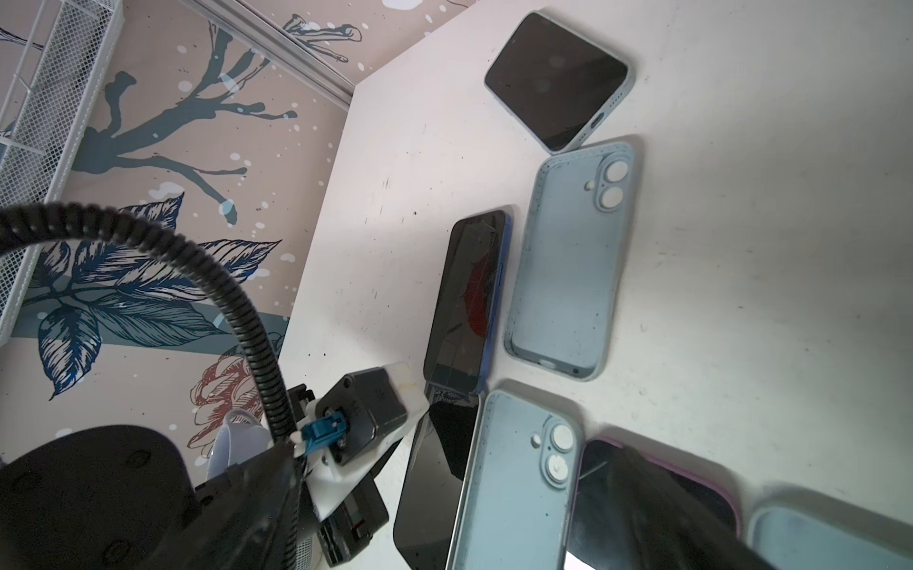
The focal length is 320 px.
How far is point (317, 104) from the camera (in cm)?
66.1
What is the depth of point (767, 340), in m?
0.151
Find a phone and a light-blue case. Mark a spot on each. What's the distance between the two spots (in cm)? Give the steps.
Phone: pixel (556, 78), depth ≈ 26.6 cm
Light-blue case: pixel (575, 234), depth ≈ 23.1 cm
Difference in the image plane ≈ 12.6 cm
Depth difference = 26.6 - 23.1 = 3.5 cm
Straight-line distance = √(difference in the image plane² + depth difference²) = √(12.6² + 3.5²) = 13.1 cm
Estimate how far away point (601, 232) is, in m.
0.218
